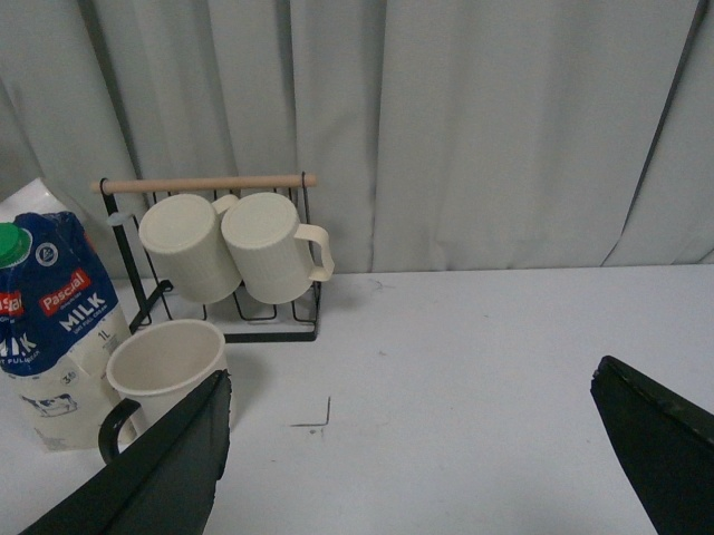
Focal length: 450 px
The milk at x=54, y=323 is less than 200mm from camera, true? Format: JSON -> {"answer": false}
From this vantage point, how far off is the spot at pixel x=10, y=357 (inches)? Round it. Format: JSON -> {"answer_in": 12}
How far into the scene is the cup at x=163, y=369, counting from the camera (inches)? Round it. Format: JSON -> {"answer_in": 17}
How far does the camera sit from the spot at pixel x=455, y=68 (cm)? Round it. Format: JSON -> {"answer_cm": 47}
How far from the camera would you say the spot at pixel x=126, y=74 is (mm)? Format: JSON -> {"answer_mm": 488}
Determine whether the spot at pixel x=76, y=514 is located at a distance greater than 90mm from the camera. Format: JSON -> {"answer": false}
